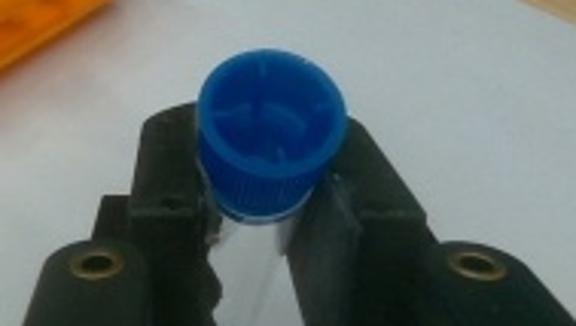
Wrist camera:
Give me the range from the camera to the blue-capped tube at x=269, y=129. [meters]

Approximately 0.091 m

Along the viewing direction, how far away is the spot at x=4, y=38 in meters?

Approximately 0.257 m

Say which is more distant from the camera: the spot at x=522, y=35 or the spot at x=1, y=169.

The spot at x=522, y=35

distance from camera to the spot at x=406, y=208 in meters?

Approximately 0.078 m

